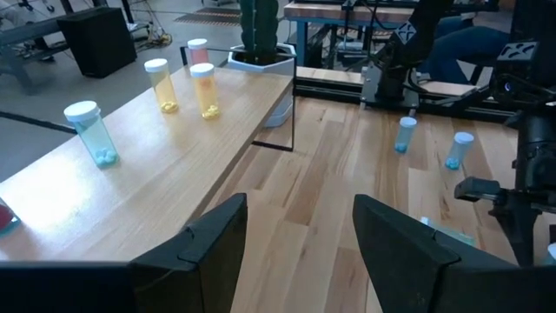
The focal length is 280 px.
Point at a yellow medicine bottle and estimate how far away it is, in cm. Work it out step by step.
Position in the image: (201, 70)
Edge pixels: (200, 64), (214, 118)
Size in pixels = √((214 − 200)² + (118 − 64)²) = 56 px
Physical size ≈ 6.5 cm
Distance = focal length × physical size ÷ size in pixels = 280 × 6.5 ÷ 56 = 32.5 cm
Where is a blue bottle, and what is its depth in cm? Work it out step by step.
Position in the image: (408, 122)
Edge pixels: (400, 152), (409, 116)
Size in pixels = √((409 − 400)² + (152 − 116)²) = 37 px
Physical size ≈ 6.6 cm
Distance = focal length × physical size ÷ size in pixels = 280 × 6.6 ÷ 37 = 49.9 cm
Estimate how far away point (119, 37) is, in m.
2.963
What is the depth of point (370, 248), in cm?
9.1
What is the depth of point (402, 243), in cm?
7.3
